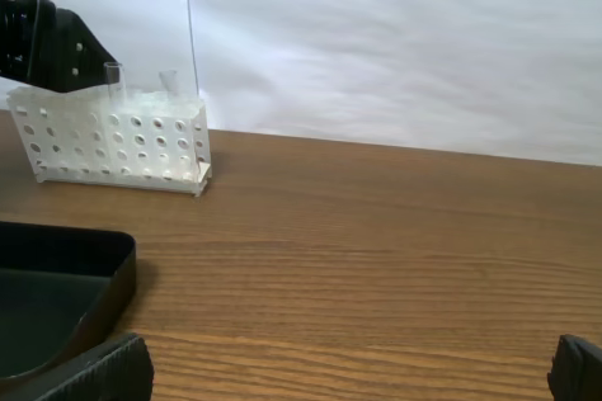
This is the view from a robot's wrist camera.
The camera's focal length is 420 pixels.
If you read the photo like a line of Hebrew text, does the black tray at (40, 279) come before or after the middle?

After.

Which half of the photo would a careless crop have to discard to lose the white perforated plastic rack at (99, 140), left or right?

Left.

